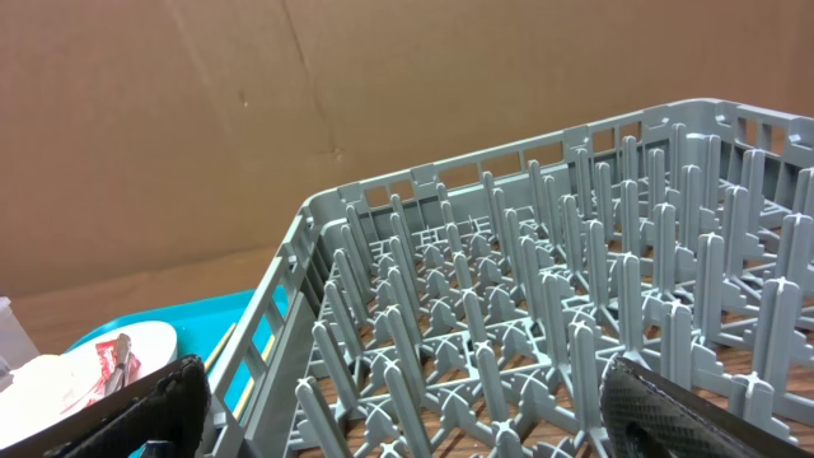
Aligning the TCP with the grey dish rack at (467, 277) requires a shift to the right.
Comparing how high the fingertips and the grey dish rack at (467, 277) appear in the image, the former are lower.
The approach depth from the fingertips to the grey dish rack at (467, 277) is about 26.2 cm.
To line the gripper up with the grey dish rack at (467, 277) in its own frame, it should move 5.8 cm right and 13.3 cm down.
